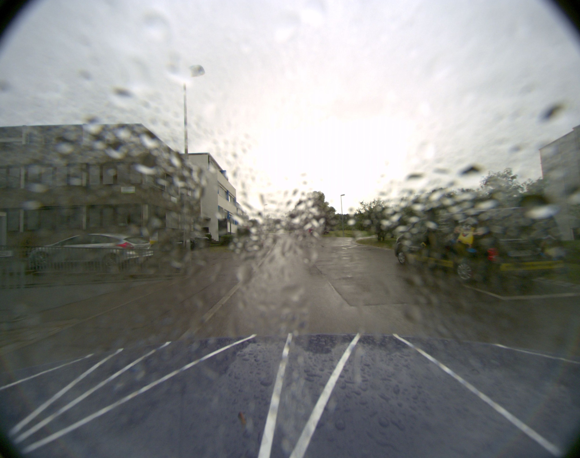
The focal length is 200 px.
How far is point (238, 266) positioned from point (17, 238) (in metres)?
18.3

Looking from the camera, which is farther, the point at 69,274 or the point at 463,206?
the point at 463,206

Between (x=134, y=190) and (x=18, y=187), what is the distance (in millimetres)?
11241

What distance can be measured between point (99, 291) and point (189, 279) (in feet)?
9.15

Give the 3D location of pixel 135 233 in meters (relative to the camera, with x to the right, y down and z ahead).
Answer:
(-11.51, 0.19, 15.11)

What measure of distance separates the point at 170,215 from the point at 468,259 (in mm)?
20885

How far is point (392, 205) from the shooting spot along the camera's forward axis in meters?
18.1

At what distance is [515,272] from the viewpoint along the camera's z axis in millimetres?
4324

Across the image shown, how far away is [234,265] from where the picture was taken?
392 inches

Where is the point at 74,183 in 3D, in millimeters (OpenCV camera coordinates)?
(-19987, -4413, 18822)

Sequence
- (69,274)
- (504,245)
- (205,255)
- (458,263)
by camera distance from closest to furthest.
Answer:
1. (504,245)
2. (458,263)
3. (69,274)
4. (205,255)

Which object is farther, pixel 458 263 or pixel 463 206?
pixel 463 206

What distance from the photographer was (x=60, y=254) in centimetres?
813

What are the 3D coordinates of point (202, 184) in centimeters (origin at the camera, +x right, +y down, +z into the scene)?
(-1118, -594, 2581)

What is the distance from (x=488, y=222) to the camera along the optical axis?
4.67 metres

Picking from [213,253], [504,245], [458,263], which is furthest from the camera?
[213,253]

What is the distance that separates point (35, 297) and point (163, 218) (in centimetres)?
1168

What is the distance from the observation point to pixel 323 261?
9.85m

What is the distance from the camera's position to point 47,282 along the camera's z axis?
23.0 feet

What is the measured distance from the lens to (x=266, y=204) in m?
45.0

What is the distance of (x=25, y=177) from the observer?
1519 cm

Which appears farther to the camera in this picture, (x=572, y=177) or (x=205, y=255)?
(x=572, y=177)

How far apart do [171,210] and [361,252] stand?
16.8m
